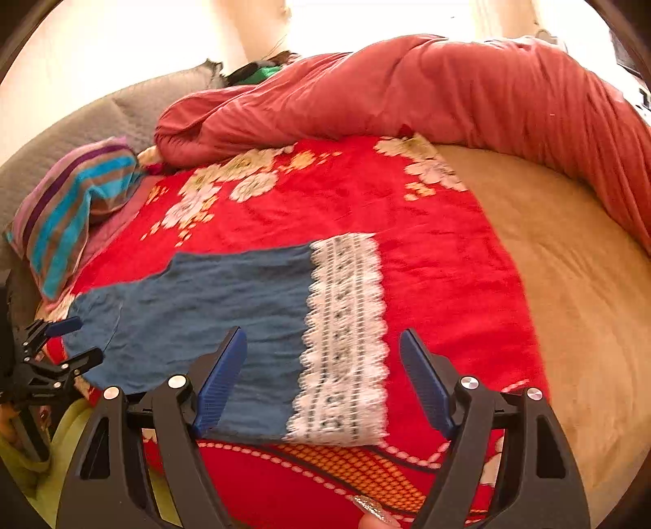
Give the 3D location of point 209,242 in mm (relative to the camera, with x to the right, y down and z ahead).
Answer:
(-185, -41, 375)

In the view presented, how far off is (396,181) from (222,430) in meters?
0.389

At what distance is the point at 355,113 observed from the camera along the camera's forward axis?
19.95 inches

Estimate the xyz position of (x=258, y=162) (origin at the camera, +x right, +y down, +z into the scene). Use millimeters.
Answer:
(-169, -273, 591)

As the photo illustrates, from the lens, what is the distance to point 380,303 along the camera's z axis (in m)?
0.199

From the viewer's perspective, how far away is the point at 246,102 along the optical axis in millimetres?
625

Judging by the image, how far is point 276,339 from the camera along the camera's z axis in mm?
210

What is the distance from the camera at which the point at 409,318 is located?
0.637 feet

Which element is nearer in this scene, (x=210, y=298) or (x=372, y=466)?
(x=372, y=466)

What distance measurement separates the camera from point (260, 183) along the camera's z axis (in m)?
0.481

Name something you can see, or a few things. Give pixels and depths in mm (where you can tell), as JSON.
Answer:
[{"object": "white lace hem band", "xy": [346, 338]}, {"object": "rumpled coral quilt", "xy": [448, 94], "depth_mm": 400}]

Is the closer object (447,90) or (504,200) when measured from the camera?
(504,200)

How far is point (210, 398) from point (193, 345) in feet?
0.584

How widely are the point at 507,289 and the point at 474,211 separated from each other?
0.428ft

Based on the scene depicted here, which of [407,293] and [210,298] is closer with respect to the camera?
[407,293]

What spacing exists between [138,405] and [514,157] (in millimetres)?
664

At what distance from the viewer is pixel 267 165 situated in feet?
1.828

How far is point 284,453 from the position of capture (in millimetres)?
143
